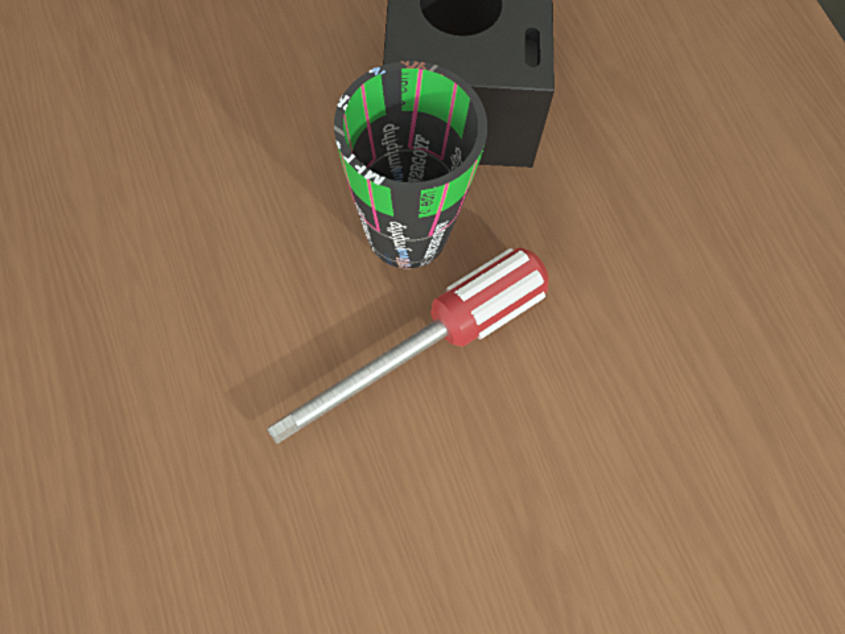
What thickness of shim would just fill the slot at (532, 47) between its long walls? 0.6cm
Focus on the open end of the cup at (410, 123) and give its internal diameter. 4.5cm
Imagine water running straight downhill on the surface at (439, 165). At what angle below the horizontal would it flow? 83°
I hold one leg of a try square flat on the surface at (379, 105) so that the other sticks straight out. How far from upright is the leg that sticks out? 84°
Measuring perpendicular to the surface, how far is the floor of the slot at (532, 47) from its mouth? 0.7cm
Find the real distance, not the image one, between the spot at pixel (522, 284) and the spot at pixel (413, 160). 6.6cm
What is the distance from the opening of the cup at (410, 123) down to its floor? 7.5cm
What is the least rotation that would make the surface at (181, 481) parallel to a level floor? 0°
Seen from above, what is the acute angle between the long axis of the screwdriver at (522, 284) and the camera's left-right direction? 35°
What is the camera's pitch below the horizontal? 68°
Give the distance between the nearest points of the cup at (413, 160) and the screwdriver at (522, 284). 1.6cm
